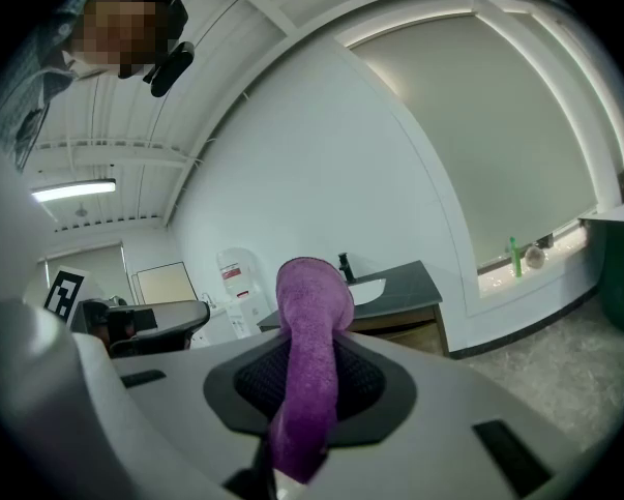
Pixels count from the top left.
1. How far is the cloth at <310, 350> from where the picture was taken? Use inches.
The z-distance from the camera to the cloth at <310, 350> is 3.1 in.
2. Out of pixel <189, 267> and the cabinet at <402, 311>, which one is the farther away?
Between pixel <189, 267> and the cabinet at <402, 311>, the object deeper in the scene is pixel <189, 267>.
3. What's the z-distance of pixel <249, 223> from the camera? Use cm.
From where the picture was taken, pixel <249, 223> is about 139.0 cm away.
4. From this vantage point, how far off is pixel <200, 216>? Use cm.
From the viewpoint of this photo, pixel <200, 216> is 188.9 cm away.
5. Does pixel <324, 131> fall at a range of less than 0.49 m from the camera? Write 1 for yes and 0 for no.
0
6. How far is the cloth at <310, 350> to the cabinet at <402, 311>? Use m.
The distance separating the cloth at <310, 350> and the cabinet at <402, 311> is roughly 0.448 m.
